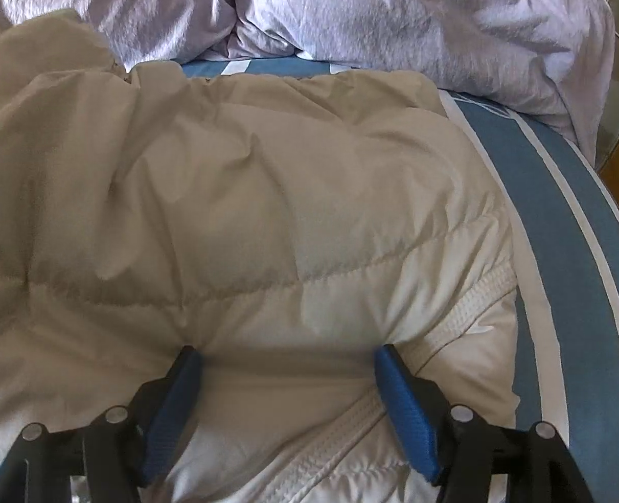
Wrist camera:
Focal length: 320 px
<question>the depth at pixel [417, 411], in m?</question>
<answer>0.074 metres.</answer>
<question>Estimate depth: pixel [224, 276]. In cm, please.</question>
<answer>10.4 centimetres.</answer>
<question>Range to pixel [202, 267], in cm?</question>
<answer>10.2 centimetres.</answer>
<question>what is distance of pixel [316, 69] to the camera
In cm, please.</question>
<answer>34.2 centimetres.</answer>
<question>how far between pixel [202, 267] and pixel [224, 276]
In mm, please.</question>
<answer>8 millimetres.</answer>
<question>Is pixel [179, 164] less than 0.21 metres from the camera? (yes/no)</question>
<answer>Yes.</answer>
